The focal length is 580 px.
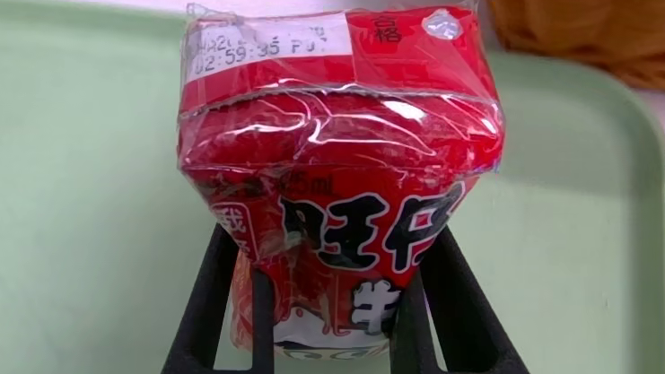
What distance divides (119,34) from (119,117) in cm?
4.0

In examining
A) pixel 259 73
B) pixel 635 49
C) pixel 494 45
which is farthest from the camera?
pixel 494 45

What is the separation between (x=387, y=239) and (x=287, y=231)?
0.015 meters

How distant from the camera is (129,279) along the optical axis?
0.180 metres

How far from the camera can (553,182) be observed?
7.72 inches

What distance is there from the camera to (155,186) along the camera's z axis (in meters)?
0.197

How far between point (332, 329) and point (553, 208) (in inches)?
4.34

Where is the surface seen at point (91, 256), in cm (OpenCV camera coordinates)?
(-8.0, 2.3, 18.4)

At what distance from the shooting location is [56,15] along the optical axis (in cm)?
23.0

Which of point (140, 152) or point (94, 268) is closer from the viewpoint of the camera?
point (94, 268)

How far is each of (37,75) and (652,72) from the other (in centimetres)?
22.2

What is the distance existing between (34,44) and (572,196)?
8.24 inches

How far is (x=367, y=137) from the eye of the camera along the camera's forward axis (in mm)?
79

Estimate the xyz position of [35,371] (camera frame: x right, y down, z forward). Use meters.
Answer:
(-0.091, 0.056, 0.166)

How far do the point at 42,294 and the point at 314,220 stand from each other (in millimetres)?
133

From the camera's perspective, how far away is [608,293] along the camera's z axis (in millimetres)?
178

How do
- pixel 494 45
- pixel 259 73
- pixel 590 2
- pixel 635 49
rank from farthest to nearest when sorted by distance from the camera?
pixel 494 45 → pixel 635 49 → pixel 590 2 → pixel 259 73

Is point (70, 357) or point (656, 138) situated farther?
point (656, 138)

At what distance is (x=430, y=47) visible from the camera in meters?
0.087

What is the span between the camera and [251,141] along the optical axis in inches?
3.09

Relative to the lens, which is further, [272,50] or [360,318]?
[360,318]

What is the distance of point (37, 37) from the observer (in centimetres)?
23.0

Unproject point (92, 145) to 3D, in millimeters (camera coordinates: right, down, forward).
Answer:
(-87, -15, 205)
